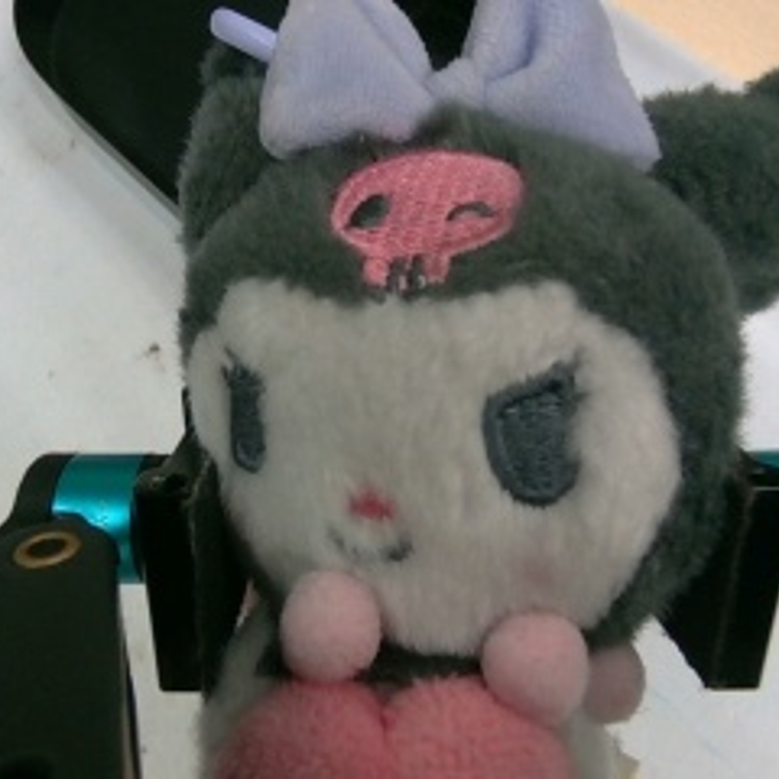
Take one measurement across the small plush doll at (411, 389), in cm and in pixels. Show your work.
Actual size ~ 4.5 cm
Opposite edges: (189, 389), (741, 389)
Size in pixels = 741 - 189 = 552 px
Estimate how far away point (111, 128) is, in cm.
31.6
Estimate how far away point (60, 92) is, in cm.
31.6
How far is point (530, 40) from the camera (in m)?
0.063
